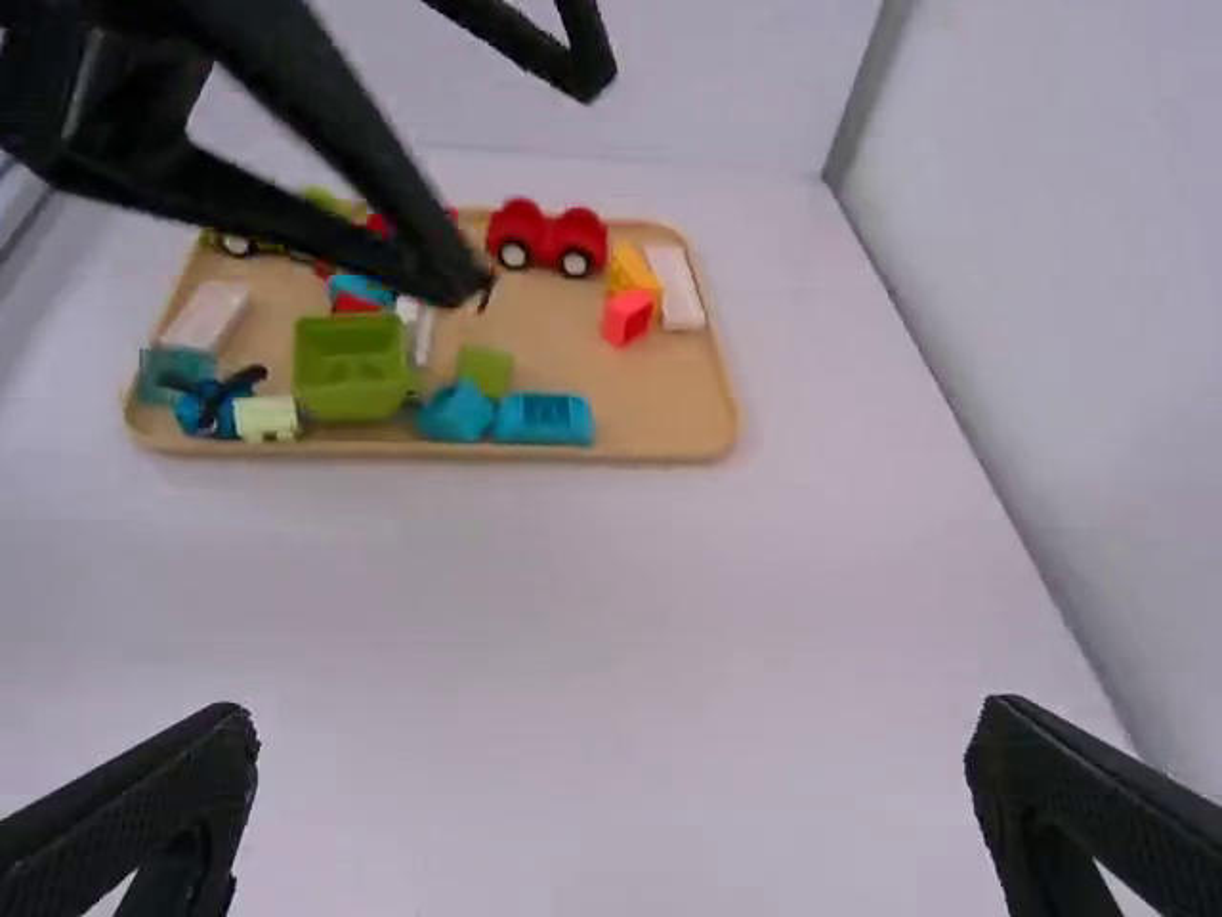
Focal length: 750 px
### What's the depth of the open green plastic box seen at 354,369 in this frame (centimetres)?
47cm from the camera.

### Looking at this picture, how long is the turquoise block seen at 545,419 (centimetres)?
That's around 6cm.

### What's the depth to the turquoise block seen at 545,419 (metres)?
I'd say 0.46m.

